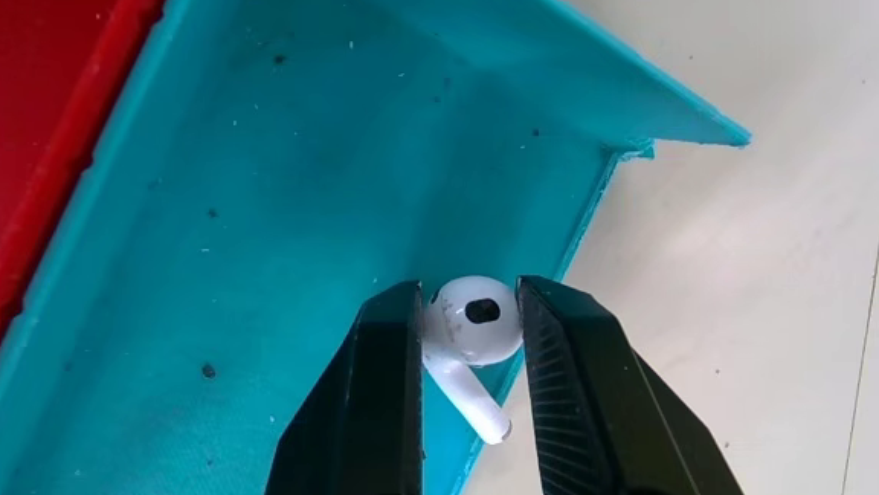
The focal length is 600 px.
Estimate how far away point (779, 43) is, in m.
0.130
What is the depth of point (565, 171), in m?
0.119
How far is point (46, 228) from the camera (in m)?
0.072
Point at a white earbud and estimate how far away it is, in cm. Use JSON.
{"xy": [473, 329], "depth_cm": 9.8}
